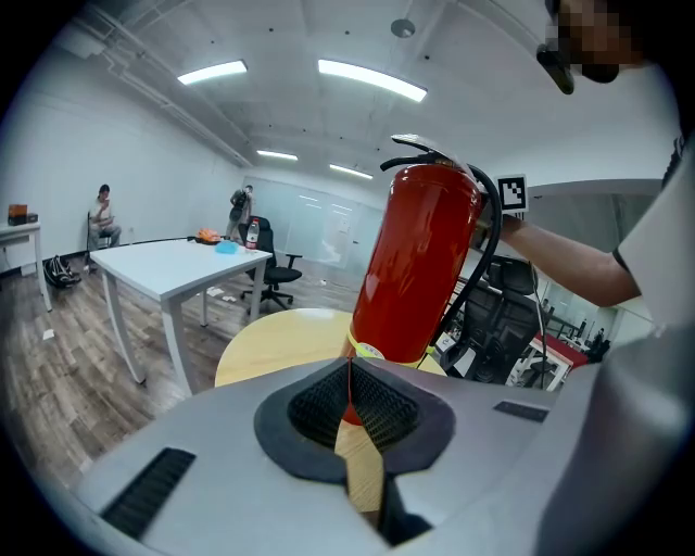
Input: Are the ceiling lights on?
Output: Yes, the ceiling lights are on.
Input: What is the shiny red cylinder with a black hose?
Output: It is a fire extinguisher.
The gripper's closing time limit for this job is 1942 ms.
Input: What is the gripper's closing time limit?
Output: The closing time limit is 1942 ms.
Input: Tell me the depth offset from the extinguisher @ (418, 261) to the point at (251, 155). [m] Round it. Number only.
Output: 4.05
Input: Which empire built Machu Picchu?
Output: The Inca Empire
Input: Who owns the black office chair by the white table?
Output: I can't tell from the photo who owns that chair.
